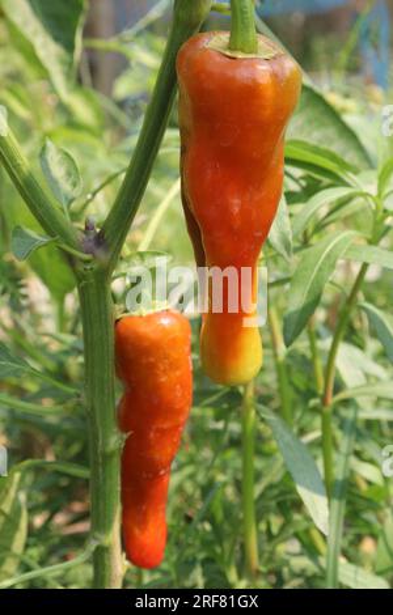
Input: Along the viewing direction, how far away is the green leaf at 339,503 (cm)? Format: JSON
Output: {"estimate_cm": 45.7}
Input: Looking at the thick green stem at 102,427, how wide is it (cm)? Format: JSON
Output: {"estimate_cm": 0.8}
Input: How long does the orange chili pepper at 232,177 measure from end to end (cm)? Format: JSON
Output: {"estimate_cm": 8.8}
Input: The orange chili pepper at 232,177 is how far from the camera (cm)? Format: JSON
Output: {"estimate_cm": 35.7}
